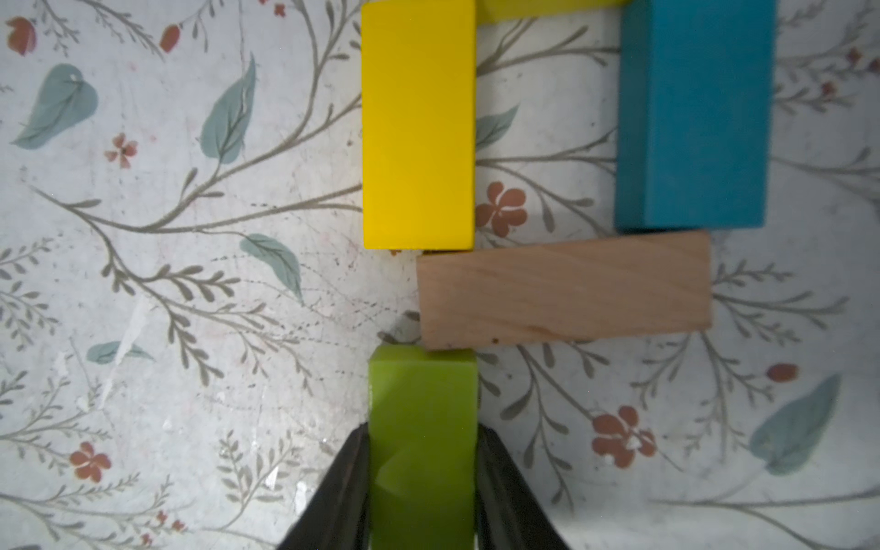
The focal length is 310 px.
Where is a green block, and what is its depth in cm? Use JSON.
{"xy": [423, 384], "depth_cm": 8.1}
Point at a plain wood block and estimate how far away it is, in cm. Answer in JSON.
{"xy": [624, 285], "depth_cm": 7.9}
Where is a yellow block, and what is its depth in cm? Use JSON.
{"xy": [420, 35], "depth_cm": 7.9}
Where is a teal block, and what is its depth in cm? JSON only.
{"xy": [695, 46], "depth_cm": 7.6}
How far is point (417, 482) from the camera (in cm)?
8.2
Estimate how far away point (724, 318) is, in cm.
9.2
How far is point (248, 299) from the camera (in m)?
0.10
